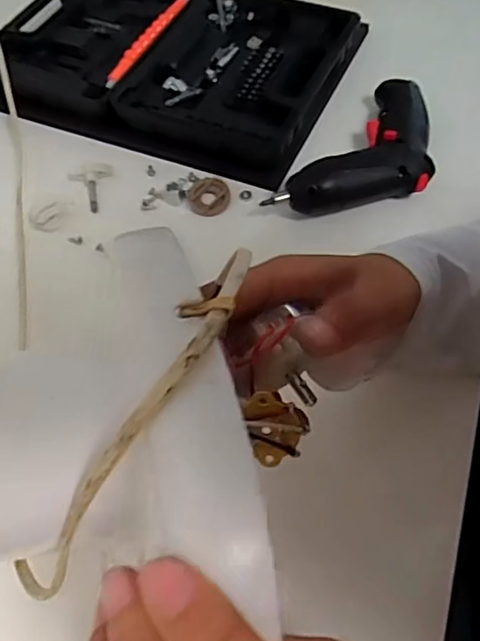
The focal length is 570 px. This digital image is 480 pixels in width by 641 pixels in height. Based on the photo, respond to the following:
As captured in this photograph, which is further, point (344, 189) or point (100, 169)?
point (100, 169)

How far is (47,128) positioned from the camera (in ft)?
1.811

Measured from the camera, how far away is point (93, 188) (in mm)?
494

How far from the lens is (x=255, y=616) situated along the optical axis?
13.2cm

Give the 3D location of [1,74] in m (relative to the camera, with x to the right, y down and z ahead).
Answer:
(-0.227, -0.234, 0.537)

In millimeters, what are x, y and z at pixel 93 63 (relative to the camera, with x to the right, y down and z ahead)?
(-147, -259, 565)

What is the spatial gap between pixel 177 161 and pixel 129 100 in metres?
0.070

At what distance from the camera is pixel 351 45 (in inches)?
20.52

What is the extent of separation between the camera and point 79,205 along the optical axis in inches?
19.39

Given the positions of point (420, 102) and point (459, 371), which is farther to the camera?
point (420, 102)

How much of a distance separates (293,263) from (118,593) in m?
0.150

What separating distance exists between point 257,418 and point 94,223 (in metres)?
0.317

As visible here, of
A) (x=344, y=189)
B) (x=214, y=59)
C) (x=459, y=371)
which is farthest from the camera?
(x=214, y=59)

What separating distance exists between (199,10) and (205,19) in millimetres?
13

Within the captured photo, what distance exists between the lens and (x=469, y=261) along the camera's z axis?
0.306 metres

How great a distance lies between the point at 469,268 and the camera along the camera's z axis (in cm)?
30.3

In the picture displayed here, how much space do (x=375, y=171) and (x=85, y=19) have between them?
37.8 cm

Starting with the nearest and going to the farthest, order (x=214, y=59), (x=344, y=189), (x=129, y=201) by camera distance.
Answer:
(x=344, y=189) < (x=129, y=201) < (x=214, y=59)

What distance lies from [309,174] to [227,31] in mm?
236

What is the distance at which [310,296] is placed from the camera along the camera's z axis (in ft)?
0.806

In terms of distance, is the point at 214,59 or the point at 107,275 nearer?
the point at 107,275

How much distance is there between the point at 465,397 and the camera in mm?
377

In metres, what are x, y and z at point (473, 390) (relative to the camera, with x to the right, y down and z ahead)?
(0.155, 0.046, 0.378)
